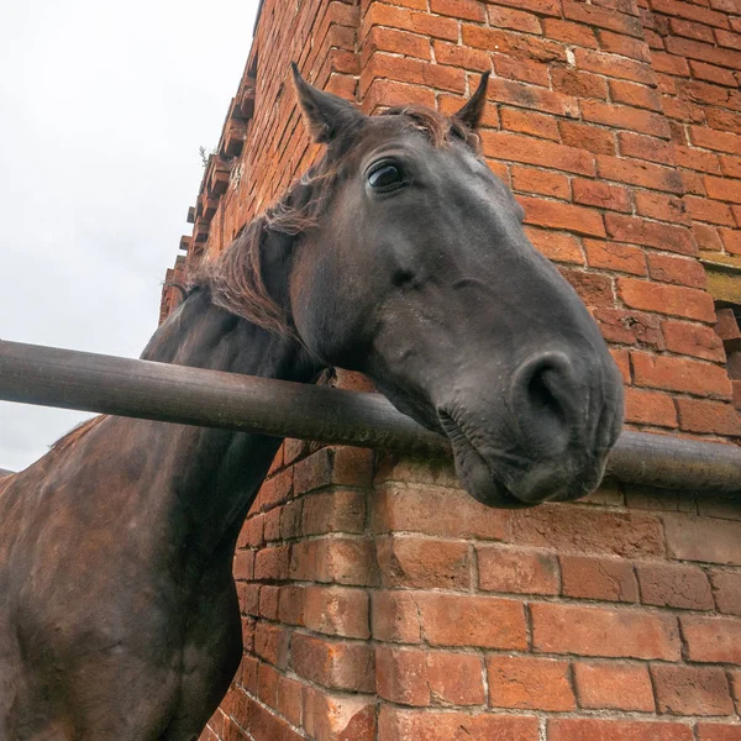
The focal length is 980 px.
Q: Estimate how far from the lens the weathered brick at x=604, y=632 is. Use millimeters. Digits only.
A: 1406
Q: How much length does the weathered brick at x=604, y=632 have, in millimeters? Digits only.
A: 212
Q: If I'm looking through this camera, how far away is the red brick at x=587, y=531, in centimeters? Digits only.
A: 146.7
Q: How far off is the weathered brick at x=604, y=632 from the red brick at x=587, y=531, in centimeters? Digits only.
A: 14.9
